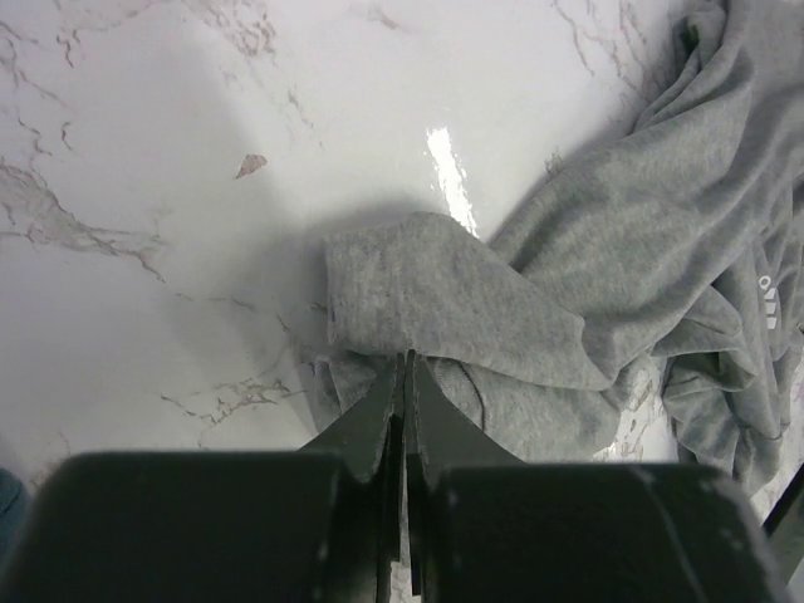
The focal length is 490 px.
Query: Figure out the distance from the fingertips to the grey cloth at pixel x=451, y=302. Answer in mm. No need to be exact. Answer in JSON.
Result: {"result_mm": 42}
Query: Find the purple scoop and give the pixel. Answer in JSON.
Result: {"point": null}
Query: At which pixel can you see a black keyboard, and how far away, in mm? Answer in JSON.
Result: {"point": null, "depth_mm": null}
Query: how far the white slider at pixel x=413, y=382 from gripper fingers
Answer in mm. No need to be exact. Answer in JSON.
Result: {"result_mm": null}
